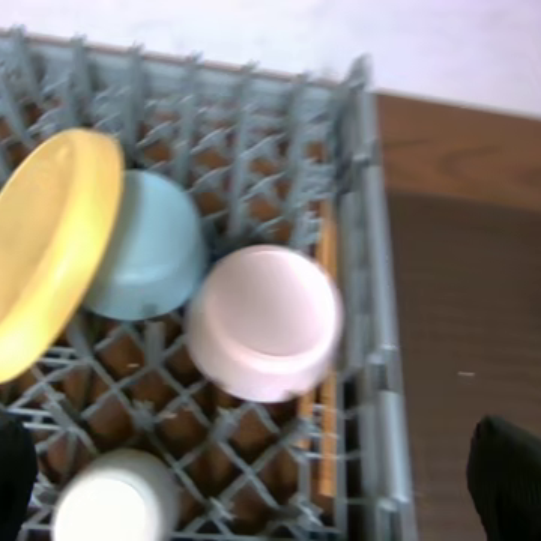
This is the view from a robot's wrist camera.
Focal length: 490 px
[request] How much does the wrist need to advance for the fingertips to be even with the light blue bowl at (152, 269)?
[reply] around 23.5 cm
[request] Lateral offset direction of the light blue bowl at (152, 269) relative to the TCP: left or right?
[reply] left
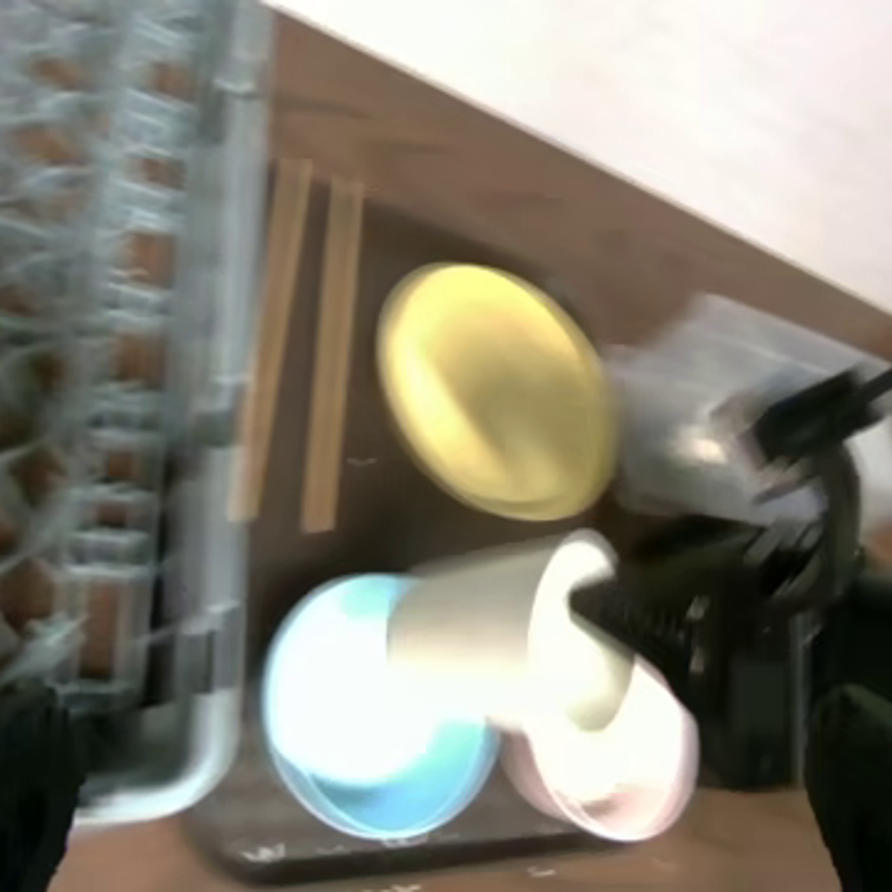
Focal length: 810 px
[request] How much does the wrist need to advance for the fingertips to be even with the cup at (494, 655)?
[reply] around 18.6 cm
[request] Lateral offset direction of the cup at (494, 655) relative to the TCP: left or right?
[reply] right
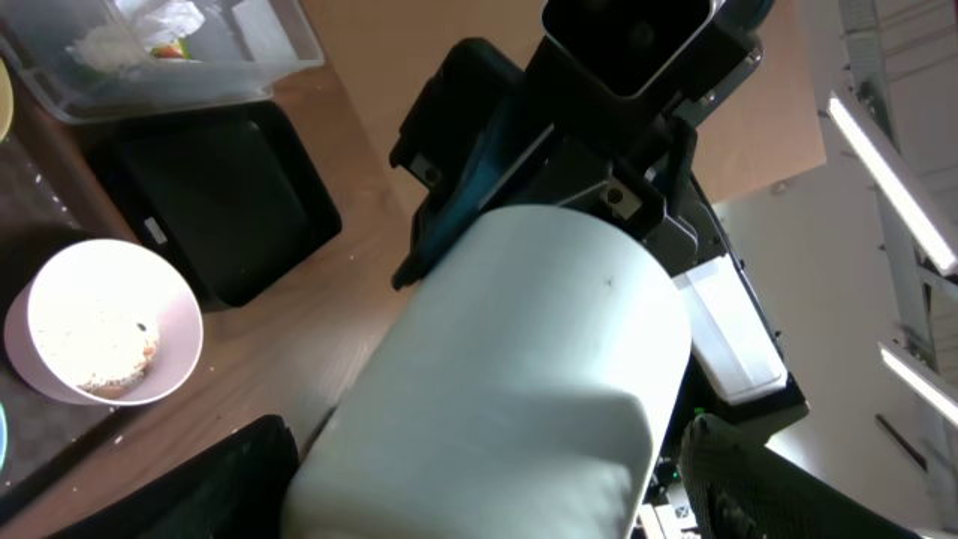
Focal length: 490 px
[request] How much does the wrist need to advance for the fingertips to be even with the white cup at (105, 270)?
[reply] around 24.9 cm
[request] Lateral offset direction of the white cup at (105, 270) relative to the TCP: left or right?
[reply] left
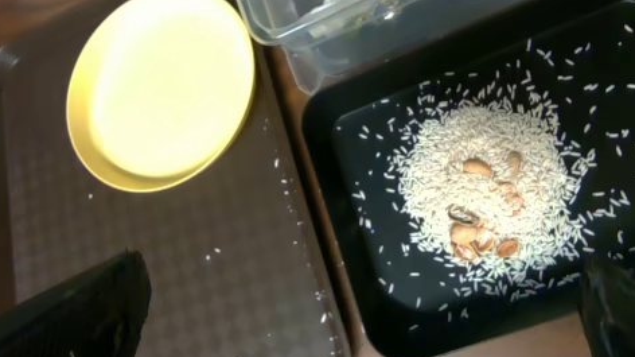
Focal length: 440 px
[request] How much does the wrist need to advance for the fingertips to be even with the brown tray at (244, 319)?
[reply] around 16.6 cm
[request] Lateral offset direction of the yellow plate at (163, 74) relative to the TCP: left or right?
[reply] left
